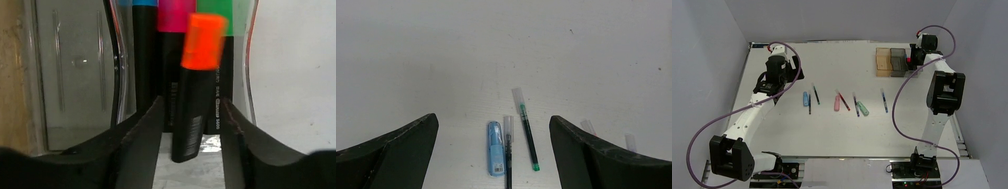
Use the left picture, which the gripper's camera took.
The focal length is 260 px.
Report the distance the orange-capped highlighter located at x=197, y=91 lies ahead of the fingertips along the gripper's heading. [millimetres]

21 mm

